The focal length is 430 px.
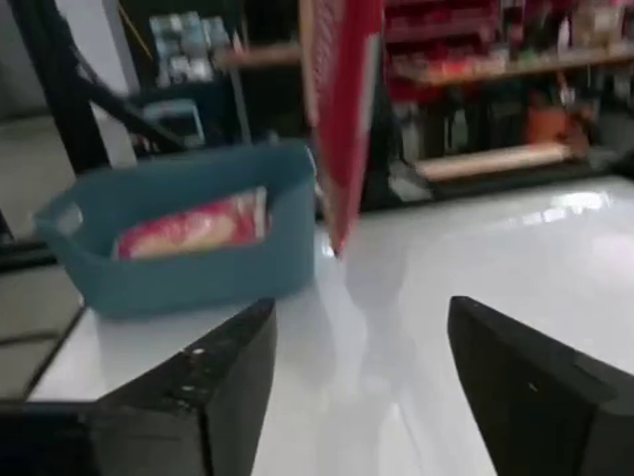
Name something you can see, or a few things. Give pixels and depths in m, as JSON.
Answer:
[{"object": "teal bin", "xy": [181, 270], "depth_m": 0.395}]

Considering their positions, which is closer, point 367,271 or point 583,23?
point 367,271

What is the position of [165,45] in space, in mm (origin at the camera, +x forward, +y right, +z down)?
(2525, -894, -1136)

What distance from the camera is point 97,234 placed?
19.33 inches

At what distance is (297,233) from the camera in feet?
1.32

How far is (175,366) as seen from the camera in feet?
0.22

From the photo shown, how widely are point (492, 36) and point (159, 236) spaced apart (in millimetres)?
3155

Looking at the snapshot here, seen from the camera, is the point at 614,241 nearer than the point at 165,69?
Yes

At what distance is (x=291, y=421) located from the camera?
0.978ft

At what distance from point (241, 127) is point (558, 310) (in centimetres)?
232.1

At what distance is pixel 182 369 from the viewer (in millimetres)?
67

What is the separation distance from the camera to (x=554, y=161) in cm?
64.1

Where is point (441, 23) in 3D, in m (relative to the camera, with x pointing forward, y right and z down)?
(3.342, 0.982, -1.687)

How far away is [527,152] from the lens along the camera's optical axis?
698 mm

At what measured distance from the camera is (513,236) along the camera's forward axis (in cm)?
48.6

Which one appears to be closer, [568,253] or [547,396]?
[547,396]

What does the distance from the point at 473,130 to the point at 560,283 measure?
2503 millimetres

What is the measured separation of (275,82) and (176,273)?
7.369ft
